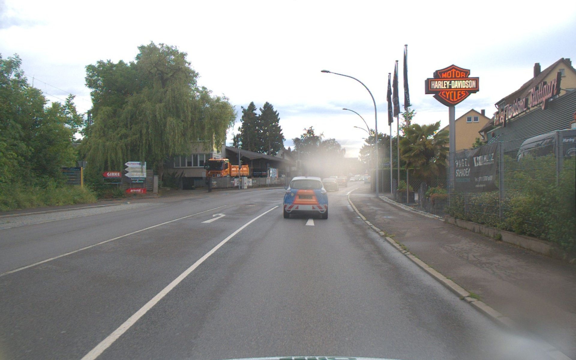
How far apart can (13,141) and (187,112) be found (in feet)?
77.1

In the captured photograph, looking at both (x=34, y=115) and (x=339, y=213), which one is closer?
(x=339, y=213)

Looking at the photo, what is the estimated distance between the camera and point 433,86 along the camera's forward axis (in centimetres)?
1788

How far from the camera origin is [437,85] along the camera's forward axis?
700 inches

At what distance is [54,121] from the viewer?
29.0m

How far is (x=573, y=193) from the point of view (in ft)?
25.0

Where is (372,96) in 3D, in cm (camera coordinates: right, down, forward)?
(562, -544, 3420)

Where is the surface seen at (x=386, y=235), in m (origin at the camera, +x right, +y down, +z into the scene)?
(2.44, 1.45, 12.60)

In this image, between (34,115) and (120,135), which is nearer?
(34,115)

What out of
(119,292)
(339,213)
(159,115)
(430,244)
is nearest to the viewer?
(119,292)

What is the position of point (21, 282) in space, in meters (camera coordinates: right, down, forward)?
(-3.73, 1.39, 6.67)

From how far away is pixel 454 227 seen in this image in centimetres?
1307

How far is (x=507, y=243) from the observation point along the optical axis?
32.4ft

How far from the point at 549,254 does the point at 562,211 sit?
0.76m

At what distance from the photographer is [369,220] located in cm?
1667

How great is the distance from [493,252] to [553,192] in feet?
4.93

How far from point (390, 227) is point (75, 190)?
21258mm

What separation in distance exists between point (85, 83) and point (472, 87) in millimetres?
43124

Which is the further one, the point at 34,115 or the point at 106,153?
the point at 106,153

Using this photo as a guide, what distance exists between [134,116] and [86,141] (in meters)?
6.85

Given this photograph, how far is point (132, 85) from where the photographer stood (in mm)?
53450

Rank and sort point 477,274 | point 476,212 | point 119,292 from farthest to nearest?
point 476,212 → point 477,274 → point 119,292

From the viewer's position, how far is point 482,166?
12313 mm
